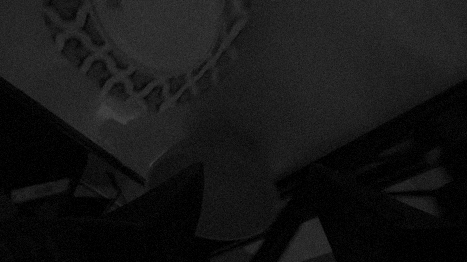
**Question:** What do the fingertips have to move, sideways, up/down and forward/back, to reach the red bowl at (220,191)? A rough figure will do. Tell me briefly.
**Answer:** 4cm to the left, 17cm down and 23cm forward, relative to the hand.

